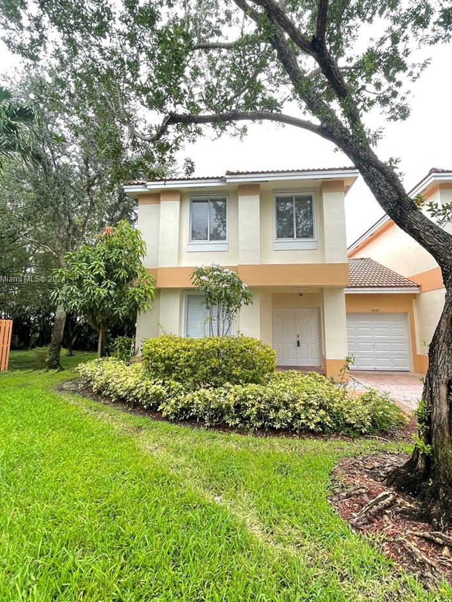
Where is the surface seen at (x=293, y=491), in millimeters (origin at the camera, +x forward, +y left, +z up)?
(3615, -776, -2153)

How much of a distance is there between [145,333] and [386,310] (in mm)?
9984

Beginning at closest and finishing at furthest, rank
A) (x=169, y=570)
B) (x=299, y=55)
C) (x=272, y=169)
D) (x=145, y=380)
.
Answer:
(x=169, y=570) → (x=299, y=55) → (x=145, y=380) → (x=272, y=169)

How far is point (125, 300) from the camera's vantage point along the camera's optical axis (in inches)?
400

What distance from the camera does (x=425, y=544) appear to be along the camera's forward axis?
109 inches

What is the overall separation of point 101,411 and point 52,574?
15.7 feet

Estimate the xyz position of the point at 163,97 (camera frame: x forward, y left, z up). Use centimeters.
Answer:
(457, 97, 318)

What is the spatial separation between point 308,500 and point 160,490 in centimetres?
163

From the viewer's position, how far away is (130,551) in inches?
104

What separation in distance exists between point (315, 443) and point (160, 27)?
7.23 metres

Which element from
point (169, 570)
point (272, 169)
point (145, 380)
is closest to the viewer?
point (169, 570)

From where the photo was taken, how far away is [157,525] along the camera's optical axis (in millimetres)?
2970

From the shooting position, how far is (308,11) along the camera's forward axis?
521 centimetres

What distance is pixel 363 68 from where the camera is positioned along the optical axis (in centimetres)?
432

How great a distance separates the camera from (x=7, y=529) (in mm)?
2887

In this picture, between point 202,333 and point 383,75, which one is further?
point 202,333

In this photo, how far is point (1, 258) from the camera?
51.5ft

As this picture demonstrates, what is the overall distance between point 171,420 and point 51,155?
1090 centimetres

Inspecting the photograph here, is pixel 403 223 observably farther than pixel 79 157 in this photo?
No

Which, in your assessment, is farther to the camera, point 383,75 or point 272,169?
point 272,169

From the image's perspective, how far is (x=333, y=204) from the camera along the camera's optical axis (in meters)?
10.1

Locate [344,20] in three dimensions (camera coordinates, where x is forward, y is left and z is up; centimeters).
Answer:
(464, -196, 466)

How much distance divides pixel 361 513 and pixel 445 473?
915 mm
